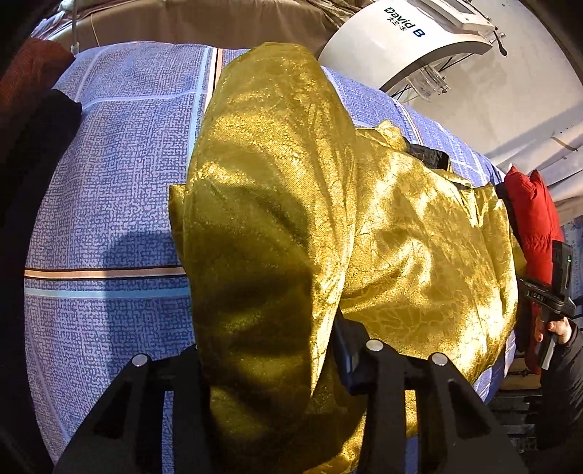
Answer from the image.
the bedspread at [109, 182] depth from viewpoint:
12.1 cm
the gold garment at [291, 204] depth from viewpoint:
7.2 cm
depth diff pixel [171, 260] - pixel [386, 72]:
-46.6 cm
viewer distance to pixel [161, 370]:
6.6 cm
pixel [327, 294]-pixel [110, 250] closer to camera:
pixel [327, 294]
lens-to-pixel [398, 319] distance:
12.8 cm
